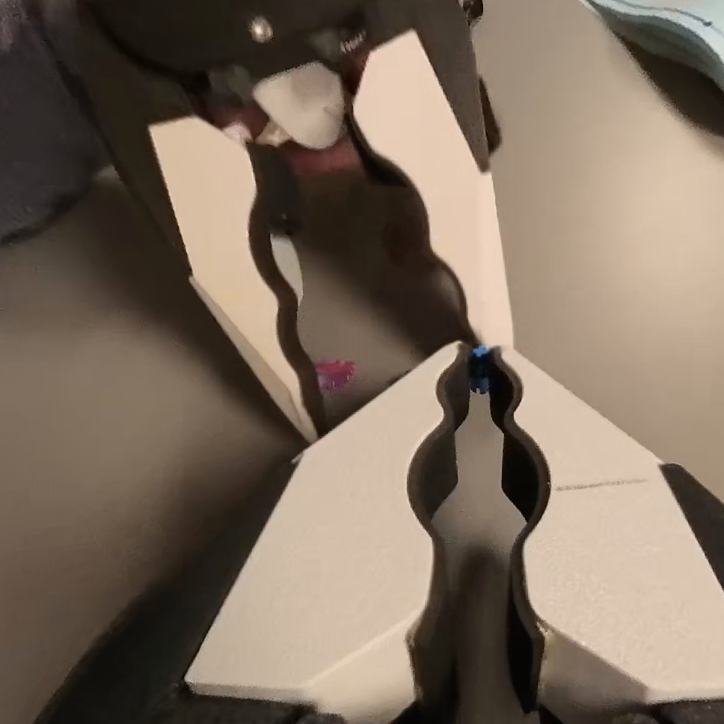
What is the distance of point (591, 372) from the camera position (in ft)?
0.584

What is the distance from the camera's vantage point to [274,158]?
0.665ft

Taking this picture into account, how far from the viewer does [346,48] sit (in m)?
0.178

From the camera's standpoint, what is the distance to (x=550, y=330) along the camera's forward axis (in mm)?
193

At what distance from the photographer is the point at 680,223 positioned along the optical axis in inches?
7.52

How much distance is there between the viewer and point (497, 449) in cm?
18.0

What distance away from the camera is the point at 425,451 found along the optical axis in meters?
0.098
